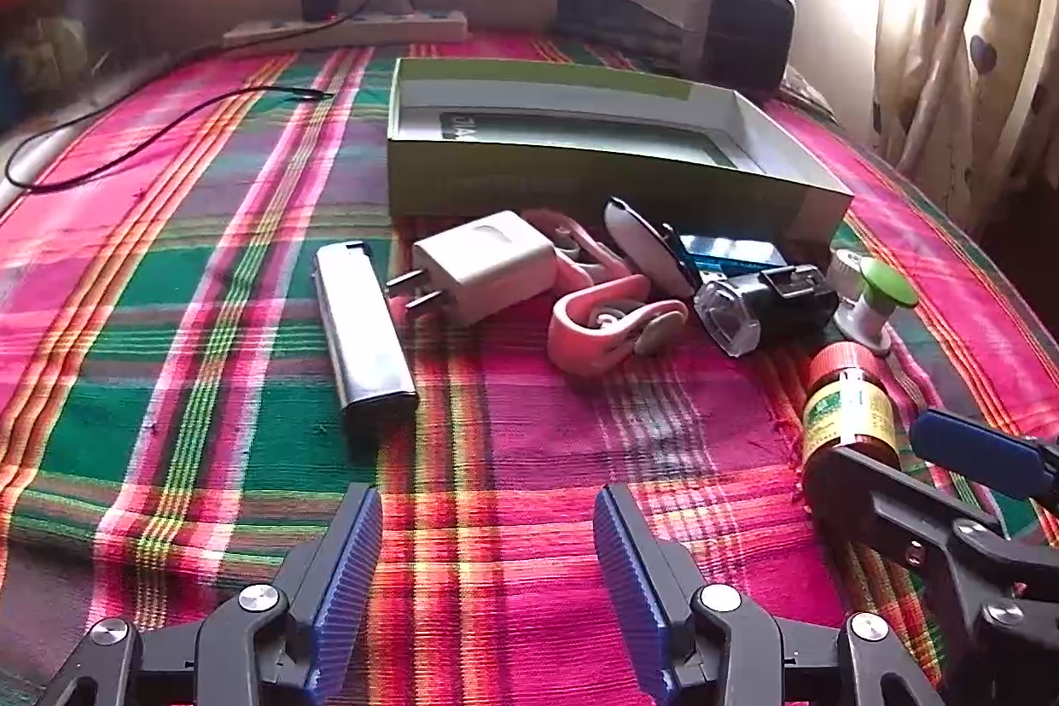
How much is the width of the pink clip near 602,325?

2.6 centimetres

Tell me how far it is between the pink clip near 602,325 and the white power strip near 369,29.

46.2 centimetres

